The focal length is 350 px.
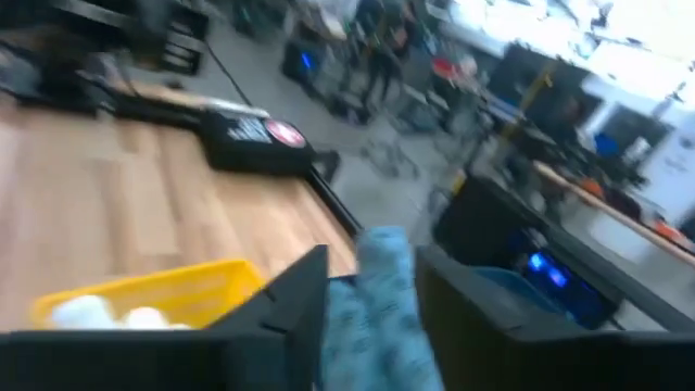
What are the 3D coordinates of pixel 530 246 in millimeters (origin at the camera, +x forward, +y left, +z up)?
(2025, -1076, -280)

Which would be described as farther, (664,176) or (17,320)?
(664,176)

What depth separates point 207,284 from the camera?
31.1 cm

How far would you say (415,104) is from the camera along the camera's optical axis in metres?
3.440

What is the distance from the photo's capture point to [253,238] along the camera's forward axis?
0.449m

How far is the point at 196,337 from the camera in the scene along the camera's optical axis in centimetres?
3.5

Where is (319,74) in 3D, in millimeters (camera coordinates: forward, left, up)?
(4235, 292, 1480)

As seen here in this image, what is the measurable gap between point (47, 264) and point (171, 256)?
10.0cm

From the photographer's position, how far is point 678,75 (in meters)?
2.628

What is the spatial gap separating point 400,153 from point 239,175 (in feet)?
11.246

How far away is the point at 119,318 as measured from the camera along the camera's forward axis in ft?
0.838

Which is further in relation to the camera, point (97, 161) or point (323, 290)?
point (97, 161)

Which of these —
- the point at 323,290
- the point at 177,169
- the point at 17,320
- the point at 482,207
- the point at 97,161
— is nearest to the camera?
the point at 323,290

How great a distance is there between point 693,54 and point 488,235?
2.177m

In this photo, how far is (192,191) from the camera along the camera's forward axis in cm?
47.7

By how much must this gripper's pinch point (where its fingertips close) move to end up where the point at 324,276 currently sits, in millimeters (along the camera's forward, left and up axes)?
(-16, 16, -2)

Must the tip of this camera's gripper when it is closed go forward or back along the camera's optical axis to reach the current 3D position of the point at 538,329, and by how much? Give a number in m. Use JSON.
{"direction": "back", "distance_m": 0.052}

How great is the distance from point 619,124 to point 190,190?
3.379 metres

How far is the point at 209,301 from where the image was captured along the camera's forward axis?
32.1 centimetres

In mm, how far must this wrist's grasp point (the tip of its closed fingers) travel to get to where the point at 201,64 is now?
302

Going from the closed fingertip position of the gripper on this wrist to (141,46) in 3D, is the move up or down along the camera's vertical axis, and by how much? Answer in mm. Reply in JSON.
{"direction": "up", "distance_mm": 134}

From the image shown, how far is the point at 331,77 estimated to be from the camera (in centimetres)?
417.6

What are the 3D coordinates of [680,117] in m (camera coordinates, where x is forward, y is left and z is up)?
(2.609, -2.509, 0.595)

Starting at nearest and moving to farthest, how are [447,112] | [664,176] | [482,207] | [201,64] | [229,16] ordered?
[201,64]
[482,207]
[664,176]
[447,112]
[229,16]

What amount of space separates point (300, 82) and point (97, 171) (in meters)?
4.209

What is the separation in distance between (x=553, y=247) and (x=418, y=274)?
88.08 inches
